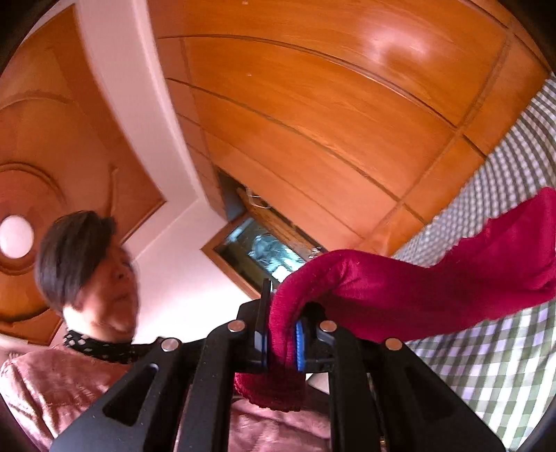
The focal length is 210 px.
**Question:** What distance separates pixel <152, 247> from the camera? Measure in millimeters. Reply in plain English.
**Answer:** Its depth is about 2601 mm.

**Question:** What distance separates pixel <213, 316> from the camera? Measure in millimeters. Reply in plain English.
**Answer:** Its depth is about 2304 mm.

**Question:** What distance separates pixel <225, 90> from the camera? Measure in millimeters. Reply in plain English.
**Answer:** Its depth is about 944 mm.

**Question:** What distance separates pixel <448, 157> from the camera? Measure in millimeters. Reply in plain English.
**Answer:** Its depth is about 432 mm.

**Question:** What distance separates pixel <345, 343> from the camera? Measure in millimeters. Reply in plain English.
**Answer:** Its depth is about 71 mm.

